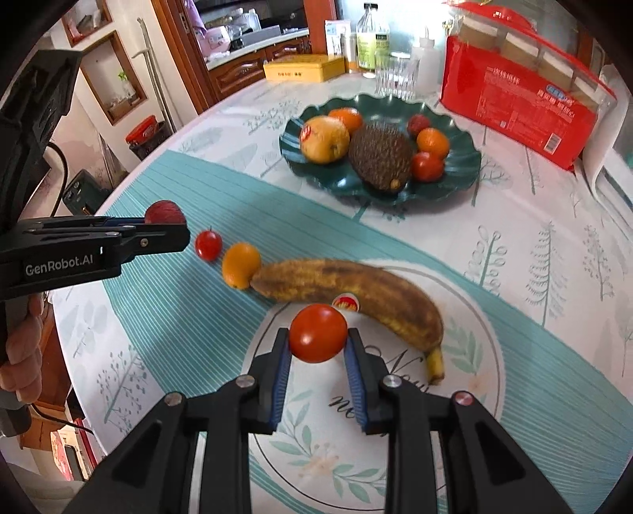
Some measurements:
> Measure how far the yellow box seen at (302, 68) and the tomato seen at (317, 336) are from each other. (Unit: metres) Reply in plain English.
The yellow box seen at (302, 68) and the tomato seen at (317, 336) sit about 0.562 meters from each other.
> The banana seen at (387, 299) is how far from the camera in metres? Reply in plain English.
The image puts the banana seen at (387, 299) at a depth of 0.146 meters.
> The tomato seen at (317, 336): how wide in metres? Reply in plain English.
Measured across, the tomato seen at (317, 336) comes to 0.028 meters.
